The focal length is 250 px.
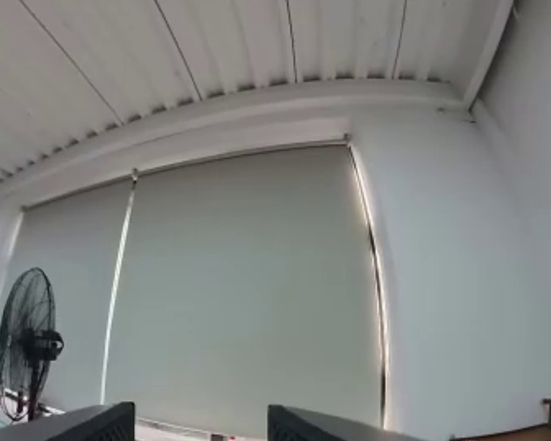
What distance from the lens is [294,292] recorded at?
1.462 m

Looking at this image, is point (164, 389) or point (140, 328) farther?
point (140, 328)

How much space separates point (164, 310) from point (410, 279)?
1456 mm

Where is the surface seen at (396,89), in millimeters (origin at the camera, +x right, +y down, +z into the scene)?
(935, -996, 1873)

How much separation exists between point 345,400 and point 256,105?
6.543ft

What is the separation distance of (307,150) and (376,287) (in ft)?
3.691

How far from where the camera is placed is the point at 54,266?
1661mm

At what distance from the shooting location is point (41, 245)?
5.931 ft

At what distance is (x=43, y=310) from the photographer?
844 millimetres

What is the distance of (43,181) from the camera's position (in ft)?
6.548

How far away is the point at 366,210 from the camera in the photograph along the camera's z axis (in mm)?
1720

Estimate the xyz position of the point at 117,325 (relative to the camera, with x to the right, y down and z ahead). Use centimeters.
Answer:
(-107.5, 70.5, 136.6)

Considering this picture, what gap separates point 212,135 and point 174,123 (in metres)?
0.323

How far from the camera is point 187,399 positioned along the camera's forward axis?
113.5 cm

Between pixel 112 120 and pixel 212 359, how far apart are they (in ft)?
7.132

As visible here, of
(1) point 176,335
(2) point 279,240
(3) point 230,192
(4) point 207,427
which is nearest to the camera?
(4) point 207,427

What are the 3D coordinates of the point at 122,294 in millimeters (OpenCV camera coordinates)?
(-1083, 502, 1484)

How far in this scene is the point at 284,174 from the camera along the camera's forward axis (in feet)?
6.255

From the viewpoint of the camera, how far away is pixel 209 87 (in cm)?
188.4

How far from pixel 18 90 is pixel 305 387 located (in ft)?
10.073

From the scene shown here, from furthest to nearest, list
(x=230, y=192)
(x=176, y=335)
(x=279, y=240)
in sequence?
(x=230, y=192) > (x=279, y=240) > (x=176, y=335)

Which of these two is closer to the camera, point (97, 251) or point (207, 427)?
point (207, 427)
